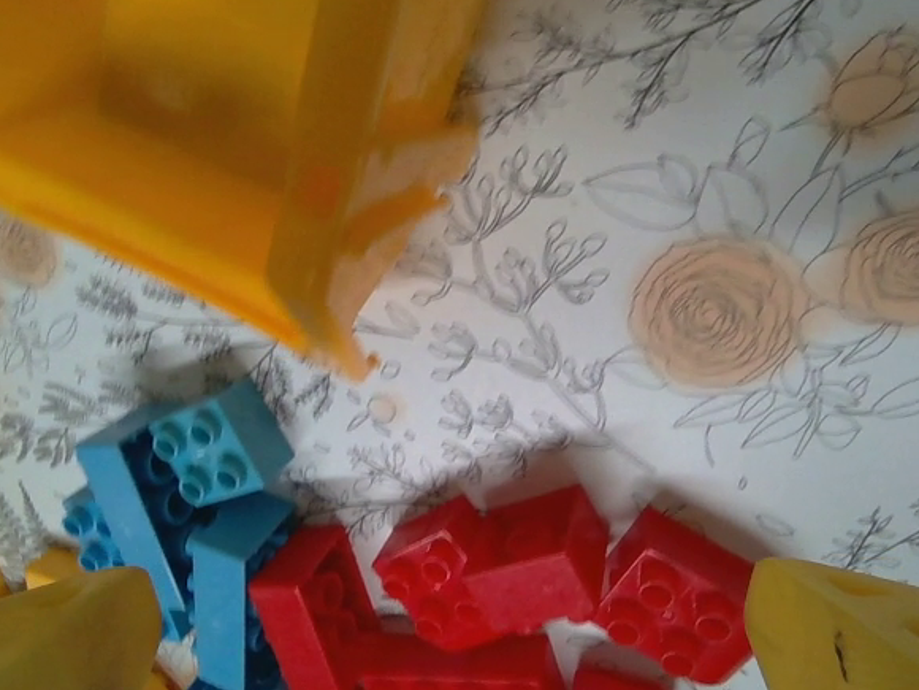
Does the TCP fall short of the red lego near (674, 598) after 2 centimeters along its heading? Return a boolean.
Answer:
true
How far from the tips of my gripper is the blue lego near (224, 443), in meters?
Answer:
0.119 meters
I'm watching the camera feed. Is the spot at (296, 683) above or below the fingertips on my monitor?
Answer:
below
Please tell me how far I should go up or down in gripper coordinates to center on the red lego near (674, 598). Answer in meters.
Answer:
0.049 meters down
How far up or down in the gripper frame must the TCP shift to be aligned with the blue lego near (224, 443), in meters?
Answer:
0.033 meters down
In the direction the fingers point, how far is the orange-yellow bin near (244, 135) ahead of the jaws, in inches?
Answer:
4.2 inches
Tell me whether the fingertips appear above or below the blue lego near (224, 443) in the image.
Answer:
below
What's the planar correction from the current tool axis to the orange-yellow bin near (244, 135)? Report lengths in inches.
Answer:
2.2 inches to the left and 2.2 inches up
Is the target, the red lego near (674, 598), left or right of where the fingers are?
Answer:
right
